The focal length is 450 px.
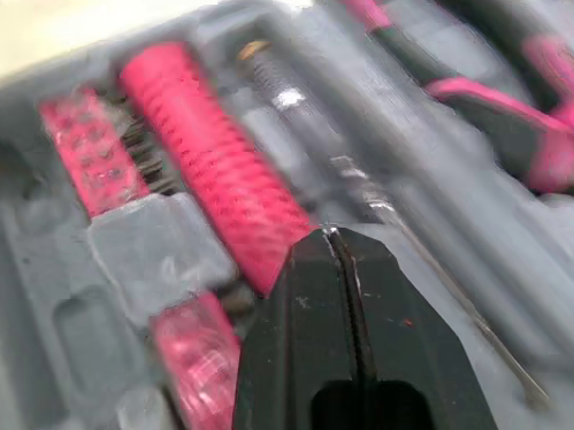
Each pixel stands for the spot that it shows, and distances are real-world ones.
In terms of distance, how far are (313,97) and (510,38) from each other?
0.232ft

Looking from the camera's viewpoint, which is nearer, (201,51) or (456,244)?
(456,244)

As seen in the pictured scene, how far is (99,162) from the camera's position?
0.126m

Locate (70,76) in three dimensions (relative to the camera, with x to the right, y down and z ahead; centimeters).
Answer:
(-6.7, -4.3, 13.9)

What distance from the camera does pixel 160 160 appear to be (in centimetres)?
13.3

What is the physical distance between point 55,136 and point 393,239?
3.96 inches

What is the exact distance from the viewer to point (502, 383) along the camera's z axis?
9.7cm

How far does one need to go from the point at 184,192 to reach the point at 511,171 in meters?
0.091

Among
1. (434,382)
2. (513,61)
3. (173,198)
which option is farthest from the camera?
(513,61)

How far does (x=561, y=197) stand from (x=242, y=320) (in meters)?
0.090

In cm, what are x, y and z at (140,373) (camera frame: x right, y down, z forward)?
(-3.4, 3.7, 10.6)

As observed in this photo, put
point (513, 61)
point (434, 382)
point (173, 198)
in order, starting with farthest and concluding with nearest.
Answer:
1. point (513, 61)
2. point (173, 198)
3. point (434, 382)

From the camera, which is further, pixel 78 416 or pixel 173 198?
pixel 173 198

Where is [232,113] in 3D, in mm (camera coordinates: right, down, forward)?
(-17, -32, 140)

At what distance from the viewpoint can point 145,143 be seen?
0.446 feet

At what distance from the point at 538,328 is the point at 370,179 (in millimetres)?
55

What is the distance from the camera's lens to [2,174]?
0.138 metres

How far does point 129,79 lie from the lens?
0.141 meters

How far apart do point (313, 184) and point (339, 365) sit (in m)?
0.076

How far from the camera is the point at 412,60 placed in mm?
143

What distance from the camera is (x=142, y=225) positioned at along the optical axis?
0.115 metres

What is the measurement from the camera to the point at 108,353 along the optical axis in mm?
109
